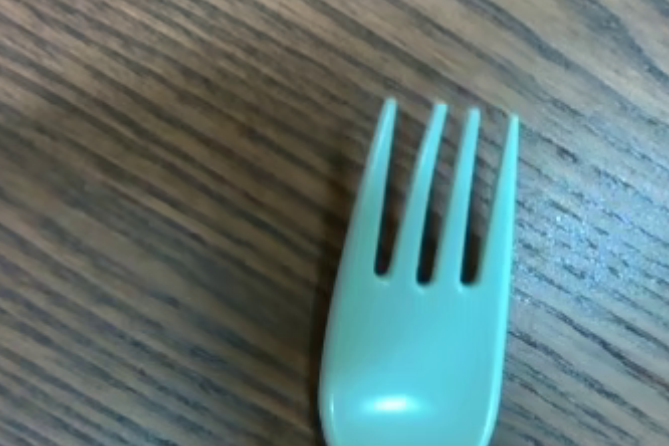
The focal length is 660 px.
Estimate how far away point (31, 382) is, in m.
0.095
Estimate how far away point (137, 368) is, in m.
0.095
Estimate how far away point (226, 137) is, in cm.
9.4
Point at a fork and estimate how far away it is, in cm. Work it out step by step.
Location: (412, 360)
Endpoints: (322, 360), (501, 379)
Span in the image = √((501 - 322)² + (379 - 360)²) = 180 px
Actual span ≈ 2.5 cm
Distance from the camera = focal length × actual span / span in the image = 660 × 2.5 / 180 = 9.2 cm
